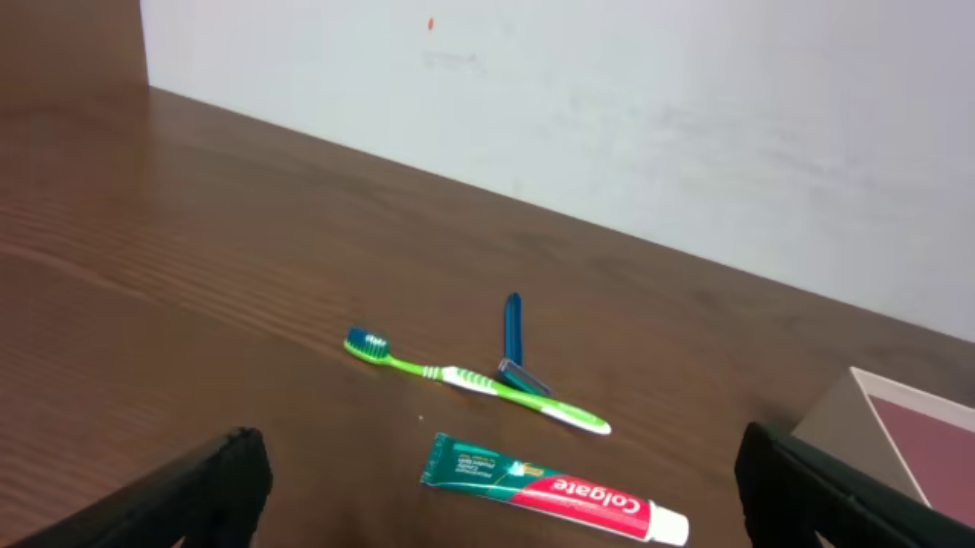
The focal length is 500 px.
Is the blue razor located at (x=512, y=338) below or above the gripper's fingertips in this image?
The blue razor located at (x=512, y=338) appears above the gripper's fingertips in the image.
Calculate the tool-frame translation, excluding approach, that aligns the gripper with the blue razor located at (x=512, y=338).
To line the gripper up with the blue razor located at (x=512, y=338) in its own frame, it should move 17 mm right and 139 mm down.
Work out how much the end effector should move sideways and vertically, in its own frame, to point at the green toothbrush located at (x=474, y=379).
To line the gripper up with the green toothbrush located at (x=474, y=379) in its own frame, it should move 10 mm left and 135 mm down.
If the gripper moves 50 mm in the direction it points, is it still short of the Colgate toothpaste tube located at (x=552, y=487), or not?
Yes.
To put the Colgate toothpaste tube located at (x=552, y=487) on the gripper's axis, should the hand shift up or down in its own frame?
To aim directly at the Colgate toothpaste tube located at (x=552, y=487), the end effector must shift, in its own frame, down.
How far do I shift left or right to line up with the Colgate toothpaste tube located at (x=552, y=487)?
Probably 34 mm right.
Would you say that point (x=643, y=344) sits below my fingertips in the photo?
No.
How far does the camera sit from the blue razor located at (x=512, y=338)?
The camera is 382 mm from the blue razor located at (x=512, y=338).
